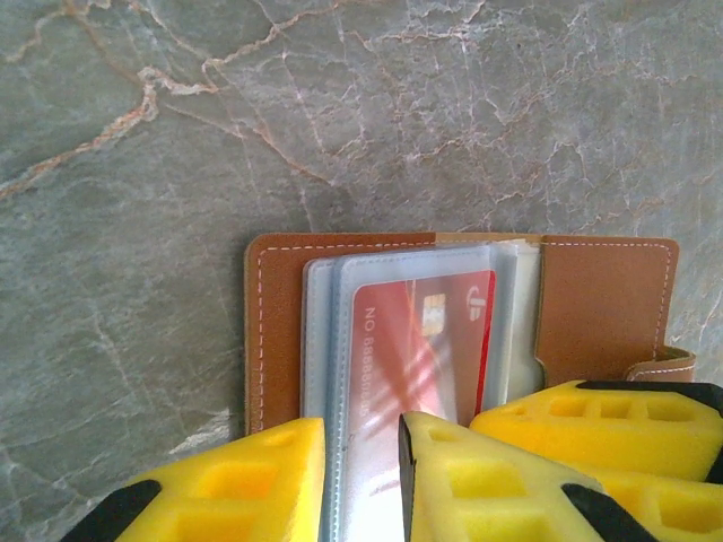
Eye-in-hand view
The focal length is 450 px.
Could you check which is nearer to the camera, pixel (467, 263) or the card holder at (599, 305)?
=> pixel (467, 263)
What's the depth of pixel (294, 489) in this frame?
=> 6.4 cm
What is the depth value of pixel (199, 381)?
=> 9.9 cm
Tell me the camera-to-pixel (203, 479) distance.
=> 6.8 cm
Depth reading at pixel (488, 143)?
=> 14.0 cm
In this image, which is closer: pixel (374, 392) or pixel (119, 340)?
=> pixel (119, 340)
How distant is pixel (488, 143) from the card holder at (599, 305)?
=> 6.8 cm
